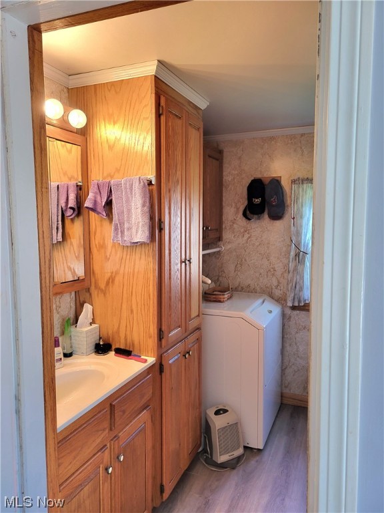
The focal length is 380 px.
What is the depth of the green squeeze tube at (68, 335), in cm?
194.6
